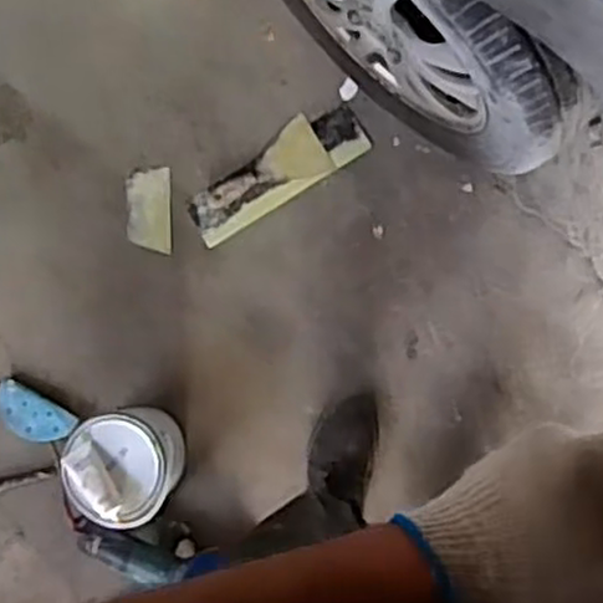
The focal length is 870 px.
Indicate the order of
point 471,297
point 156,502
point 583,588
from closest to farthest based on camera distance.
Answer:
point 583,588 → point 156,502 → point 471,297

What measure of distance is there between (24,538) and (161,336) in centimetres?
39.1

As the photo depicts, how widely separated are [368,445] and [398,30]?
0.605 m

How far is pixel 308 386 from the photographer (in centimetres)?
135.4

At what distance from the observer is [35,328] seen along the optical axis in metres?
1.408

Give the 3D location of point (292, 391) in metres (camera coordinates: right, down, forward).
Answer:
(-0.014, 0.139, 1.348)

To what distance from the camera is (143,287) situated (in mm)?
1389

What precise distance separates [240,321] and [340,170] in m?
0.289

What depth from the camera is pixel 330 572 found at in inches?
13.85

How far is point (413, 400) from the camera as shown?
134.8 cm

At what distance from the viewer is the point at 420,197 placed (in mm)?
1370

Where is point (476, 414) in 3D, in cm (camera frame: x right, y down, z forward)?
(26.8, 17.3, 133.4)

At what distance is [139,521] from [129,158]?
57.4 cm

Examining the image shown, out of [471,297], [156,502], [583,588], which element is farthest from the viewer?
[471,297]

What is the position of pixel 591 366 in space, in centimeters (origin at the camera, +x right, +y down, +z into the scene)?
(43.7, 9.8, 131.4)

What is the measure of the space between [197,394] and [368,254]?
0.349m

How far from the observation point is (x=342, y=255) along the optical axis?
1376mm

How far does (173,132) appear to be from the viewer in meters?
1.405

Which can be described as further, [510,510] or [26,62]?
[26,62]

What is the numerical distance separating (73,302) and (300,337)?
0.375 metres

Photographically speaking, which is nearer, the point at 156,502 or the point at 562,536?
the point at 562,536

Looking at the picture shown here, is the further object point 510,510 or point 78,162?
point 78,162

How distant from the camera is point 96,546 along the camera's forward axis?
1.318 meters
